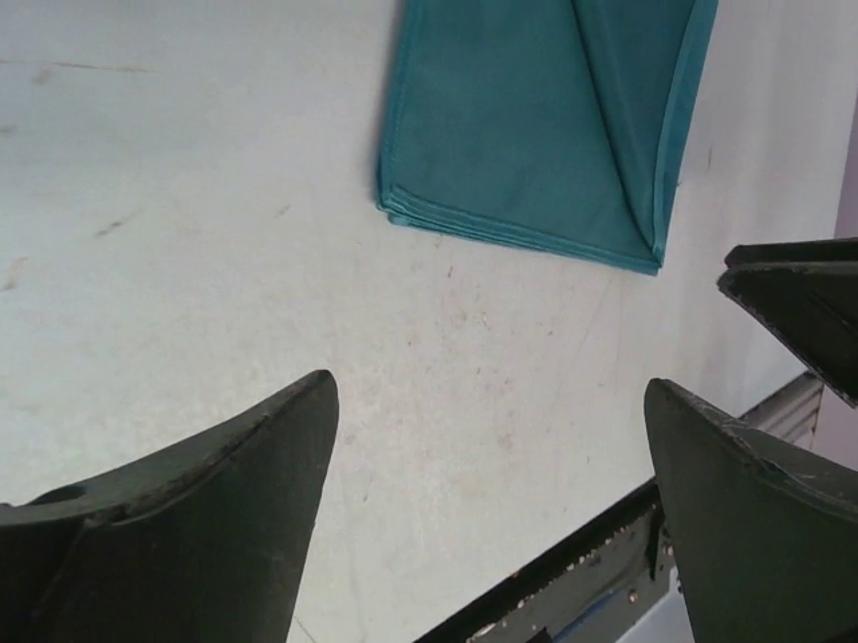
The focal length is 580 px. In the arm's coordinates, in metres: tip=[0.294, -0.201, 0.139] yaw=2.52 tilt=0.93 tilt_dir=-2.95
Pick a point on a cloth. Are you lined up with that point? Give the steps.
Cloth: pixel (544, 86)
Spot straight below the gripper: (281, 309)
Offset right in the image: about 0.155 m
Offset up in the image: about 0.100 m
Image right, in the arm's axes = (cos(yaw), sin(yaw)) = (cos(2.52), sin(2.52)) = (-0.813, 0.582)
Image up, in the arm's axes = (-sin(yaw), cos(yaw)) = (-0.582, -0.813)
Move = offset right * image right + offset up * image up = 0.155 * (-0.813, 0.582) + 0.100 * (-0.582, -0.813) = (-0.184, 0.009) m
Goal = tip + move = (0.294, -0.201) + (-0.184, 0.009) = (0.110, -0.192) m
Distance to move = sqrt((-0.184)^2 + 0.009^2) = 0.184 m
Lined up (within 0.02 m)? 0.184 >= 0.02, so no
